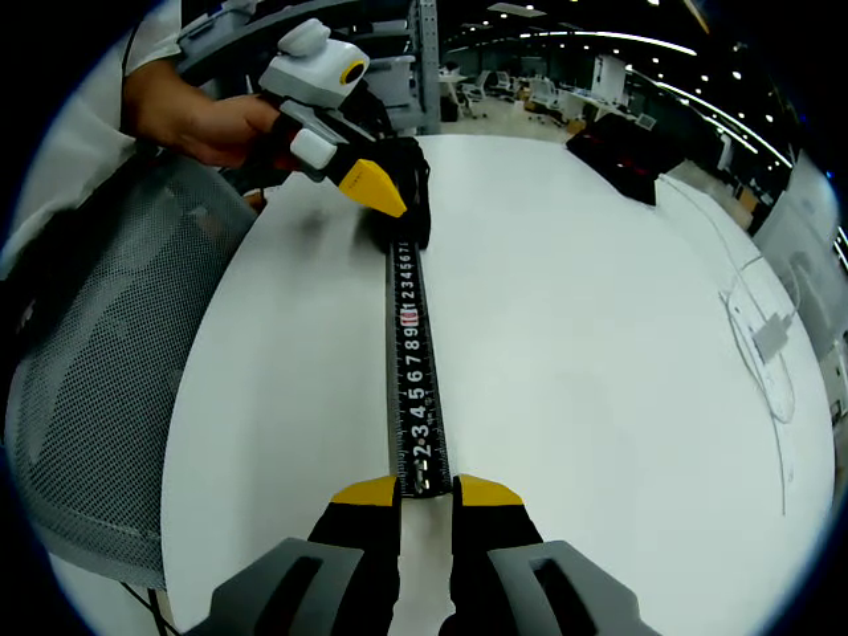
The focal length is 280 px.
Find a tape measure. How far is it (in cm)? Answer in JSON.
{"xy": [422, 469], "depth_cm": 11.2}
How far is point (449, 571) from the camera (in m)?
0.103
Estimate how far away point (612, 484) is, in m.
0.120
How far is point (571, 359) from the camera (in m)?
0.166
